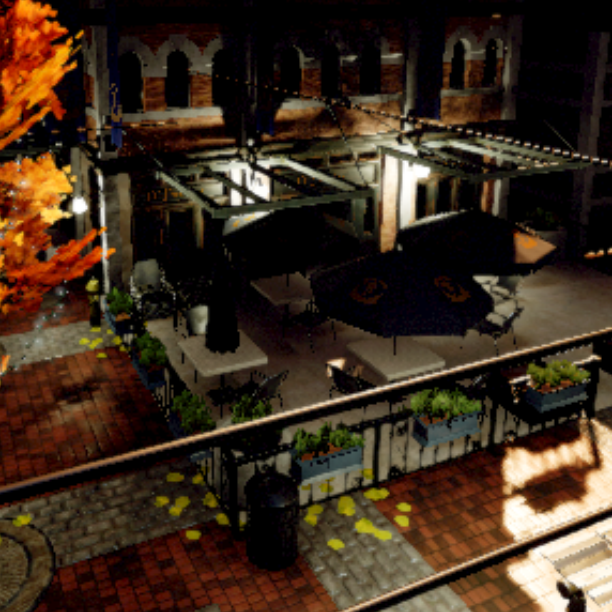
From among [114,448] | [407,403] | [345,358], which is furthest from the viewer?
[345,358]

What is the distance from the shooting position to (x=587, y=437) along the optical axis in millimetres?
11491

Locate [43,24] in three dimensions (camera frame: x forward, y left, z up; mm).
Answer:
(6425, 2729, 2913)

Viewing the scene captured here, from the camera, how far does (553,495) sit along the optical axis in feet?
33.6

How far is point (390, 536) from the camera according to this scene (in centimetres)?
924

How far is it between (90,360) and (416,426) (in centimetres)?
612

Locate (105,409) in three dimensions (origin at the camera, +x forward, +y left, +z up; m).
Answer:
(11.33, 3.30, -1.60)

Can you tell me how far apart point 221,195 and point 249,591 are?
8.09 meters

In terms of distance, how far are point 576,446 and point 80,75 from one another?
10080 mm

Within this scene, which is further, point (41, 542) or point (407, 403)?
point (407, 403)

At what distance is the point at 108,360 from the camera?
12.7m

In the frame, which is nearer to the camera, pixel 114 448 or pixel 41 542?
pixel 41 542

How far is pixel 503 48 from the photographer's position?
16311 millimetres

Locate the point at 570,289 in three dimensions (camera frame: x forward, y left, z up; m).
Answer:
(16.57, -5.80, 0.56)

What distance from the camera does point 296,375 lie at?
12577mm

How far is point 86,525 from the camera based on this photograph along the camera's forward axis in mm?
9034

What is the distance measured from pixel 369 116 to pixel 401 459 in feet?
25.5

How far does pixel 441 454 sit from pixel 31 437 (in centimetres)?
608

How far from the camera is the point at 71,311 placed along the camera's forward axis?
572 inches

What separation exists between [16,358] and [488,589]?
28.0 feet

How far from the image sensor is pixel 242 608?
8.19 metres

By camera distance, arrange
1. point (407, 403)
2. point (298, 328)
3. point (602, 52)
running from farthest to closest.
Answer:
point (602, 52), point (298, 328), point (407, 403)

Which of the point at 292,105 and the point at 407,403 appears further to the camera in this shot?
the point at 292,105
